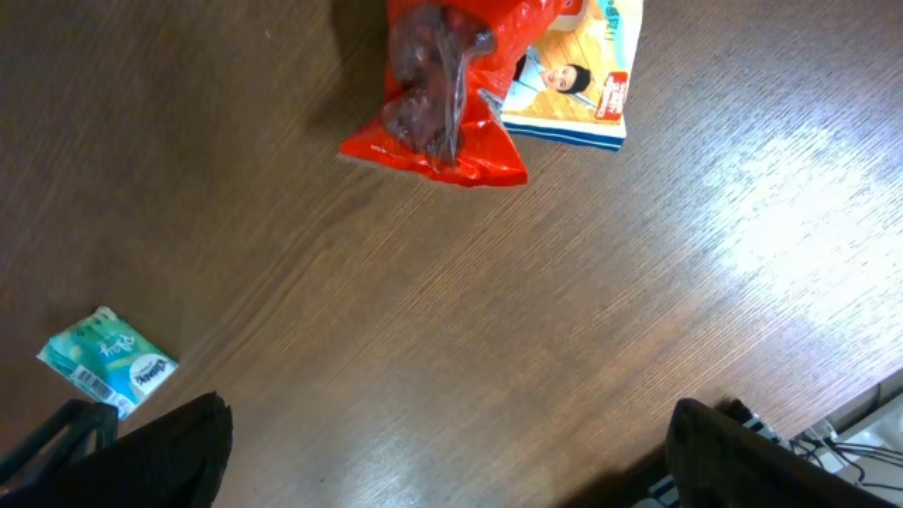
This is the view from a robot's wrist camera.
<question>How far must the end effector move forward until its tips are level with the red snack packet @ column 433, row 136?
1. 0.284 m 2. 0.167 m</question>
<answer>2</answer>
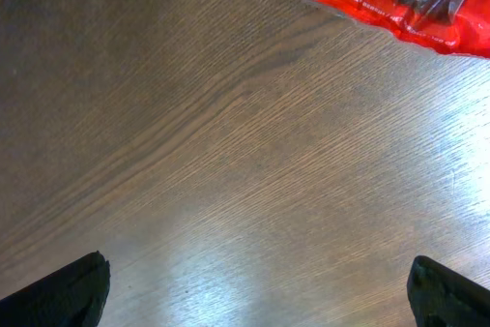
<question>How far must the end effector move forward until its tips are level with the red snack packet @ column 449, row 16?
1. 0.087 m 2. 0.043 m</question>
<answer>1</answer>
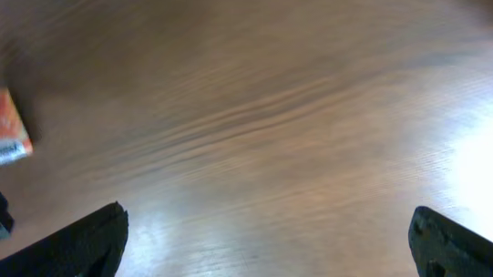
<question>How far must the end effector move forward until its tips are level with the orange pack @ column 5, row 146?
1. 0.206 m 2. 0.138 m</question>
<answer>1</answer>
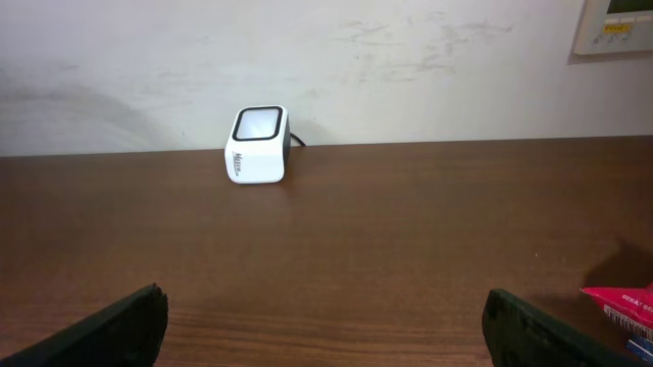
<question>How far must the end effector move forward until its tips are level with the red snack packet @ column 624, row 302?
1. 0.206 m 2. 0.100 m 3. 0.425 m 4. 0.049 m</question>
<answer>2</answer>
